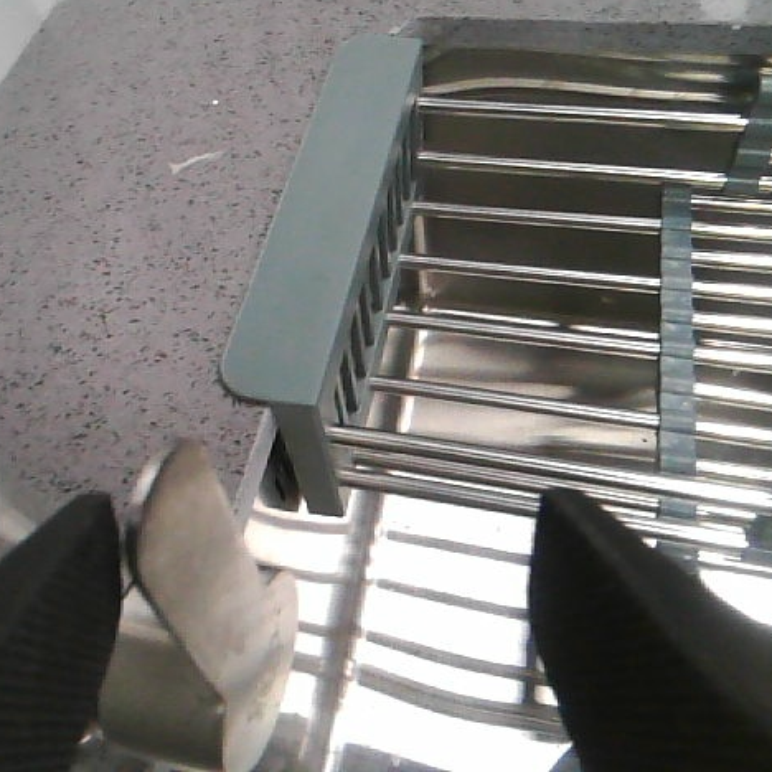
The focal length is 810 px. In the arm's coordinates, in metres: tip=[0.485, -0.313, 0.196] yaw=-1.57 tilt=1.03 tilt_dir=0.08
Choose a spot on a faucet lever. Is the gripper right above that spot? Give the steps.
Faucet lever: at (208, 614)
Where the gripper would land: (373, 707)
Error right in the picture ≈ -0.022 m
Error up in the picture ≈ -0.004 m
Picture right, in the arm's axes = (cos(yaw), sin(yaw)) = (cos(-1.57), sin(-1.57)) = (0.001, -1.000)
Picture up, in the arm's axes = (-sin(yaw), cos(yaw)) = (1.000, 0.001)
Move = error right × picture right + error up × picture up = -0.022 × (0.001, -1.000) + (-0.004) × (1.000, 0.001) = (-0.004, 0.022) m
Target = tip + move = (0.485, -0.313) + (-0.004, 0.022) = (0.481, -0.291) m
Length of the move = √((-0.004)² + 0.022²) = 0.022 m
Lined up (within 0.02 m)? 0.022 ≥ 0.02, so no
